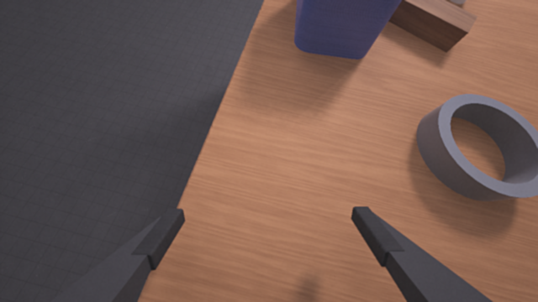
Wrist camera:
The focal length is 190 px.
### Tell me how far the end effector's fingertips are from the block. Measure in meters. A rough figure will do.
0.29 metres

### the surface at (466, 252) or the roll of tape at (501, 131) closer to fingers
the surface at (466, 252)

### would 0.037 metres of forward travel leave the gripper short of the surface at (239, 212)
no

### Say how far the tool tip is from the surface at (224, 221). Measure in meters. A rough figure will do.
0.04 metres

